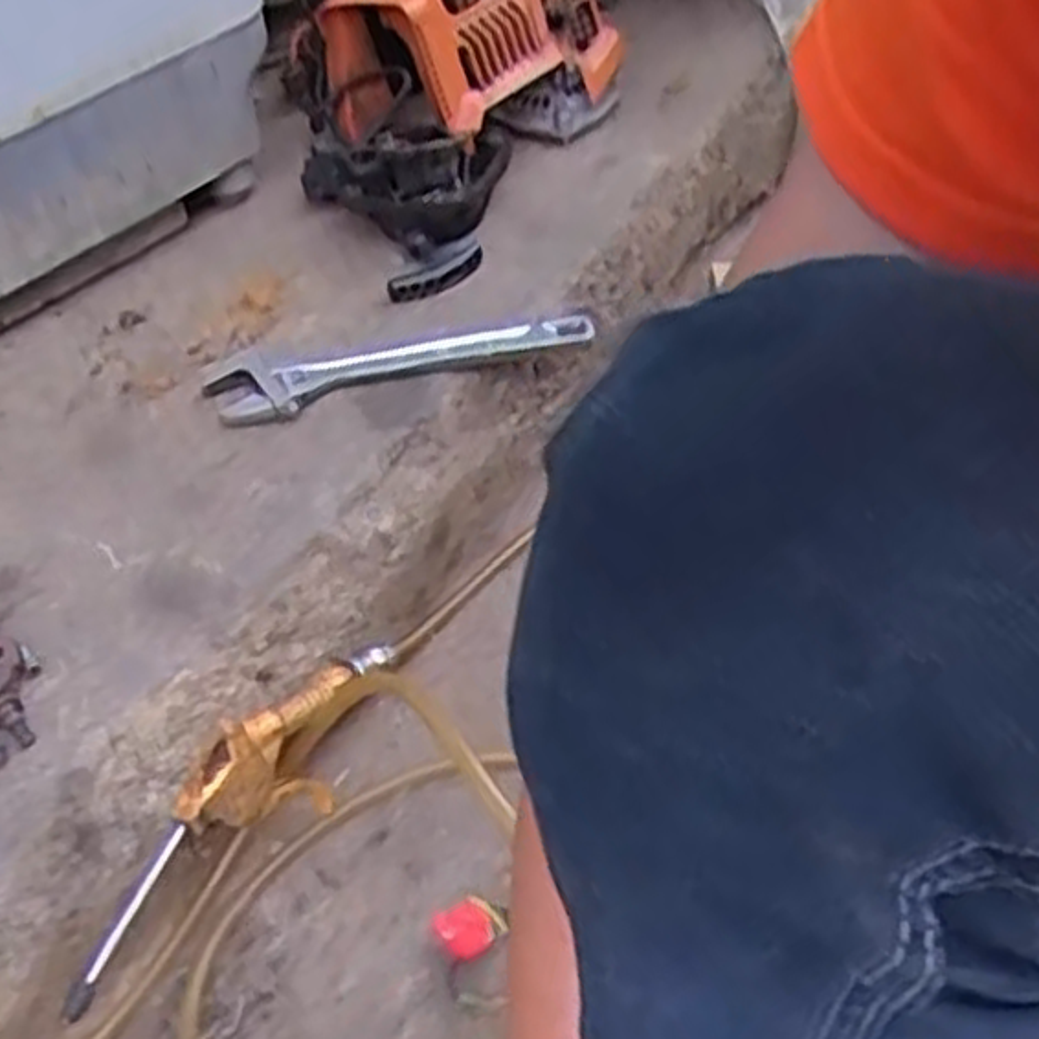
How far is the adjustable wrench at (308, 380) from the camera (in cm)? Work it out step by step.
Edge pixels: (202, 395), (594, 340)
Actual size across the line of sight ≈ 25.5 cm
Size in pixels = √((594 - 202)² + (395 - 340)²) = 396 px
Focal length ≈ 1230 px
Depth = focal length × actual size / size in pixels = 1230 × 25.5 / 396 = 79.2 cm
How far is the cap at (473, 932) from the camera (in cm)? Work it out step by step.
Edge pixels: (439, 946), (500, 910)
Actual size across the line of sight ≈ 3.7 cm
Size in pixels = √((500 - 439)² + (946 - 910)²) = 71 px
Depth = focal length × actual size / size in pixels = 1230 × 3.7 / 71 = 64.1 cm
